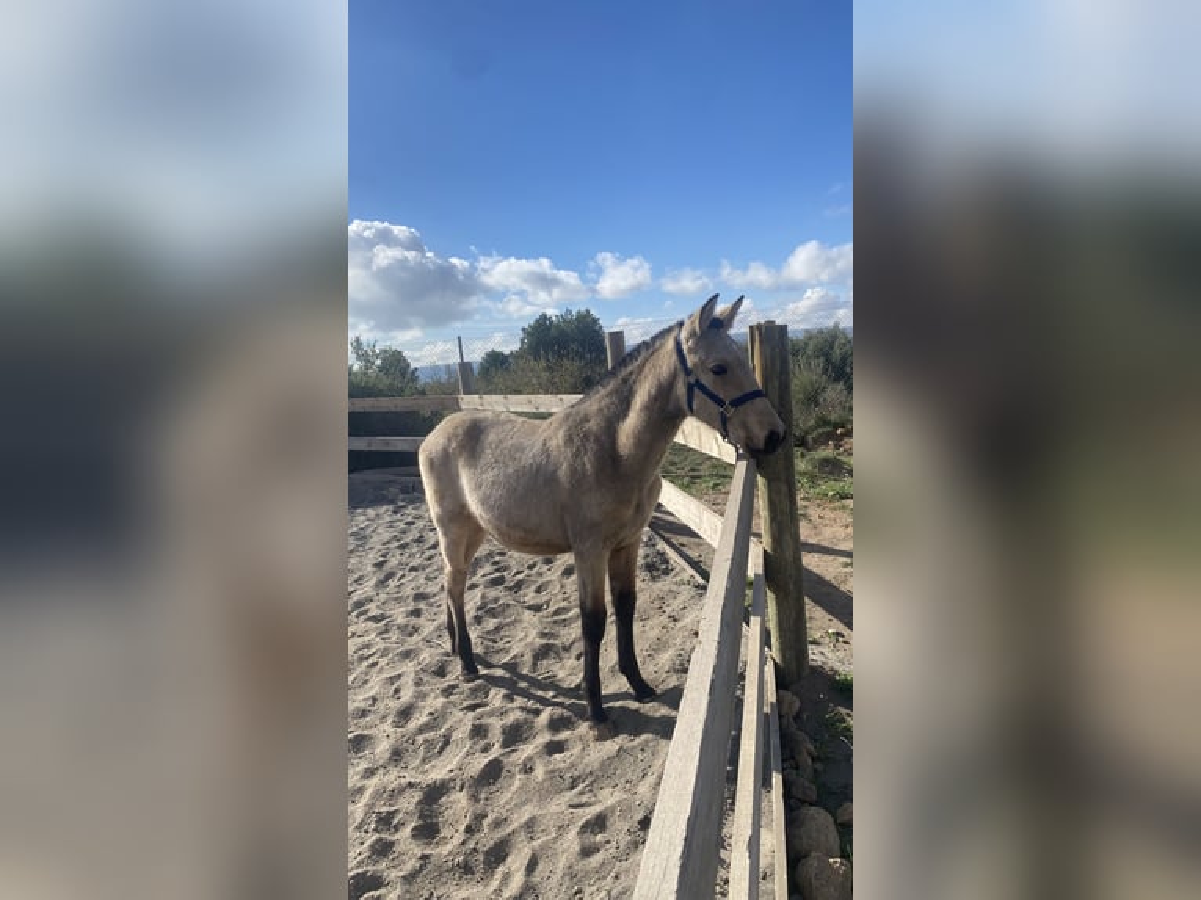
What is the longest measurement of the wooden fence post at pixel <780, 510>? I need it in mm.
1451 mm.
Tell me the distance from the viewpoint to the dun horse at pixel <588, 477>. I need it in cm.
257.2 cm.
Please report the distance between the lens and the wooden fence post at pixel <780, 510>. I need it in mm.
2619 mm.
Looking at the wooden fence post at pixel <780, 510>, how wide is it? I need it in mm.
137 mm.
